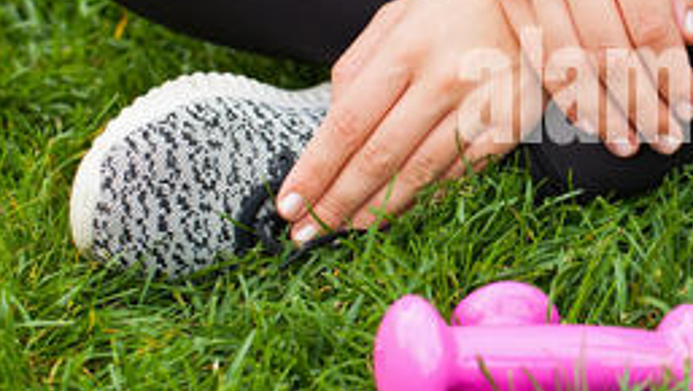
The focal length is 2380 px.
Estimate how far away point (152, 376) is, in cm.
110.2
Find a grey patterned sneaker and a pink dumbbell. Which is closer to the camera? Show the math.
Grey patterned sneaker: pixel (190, 171), depth ≈ 120.0 cm
Pink dumbbell: pixel (535, 357), depth ≈ 104.0 cm
Compare the depths: 104.0 < 120.0
Closer to the camera: pink dumbbell
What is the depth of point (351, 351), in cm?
112.1
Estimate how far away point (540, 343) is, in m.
1.043
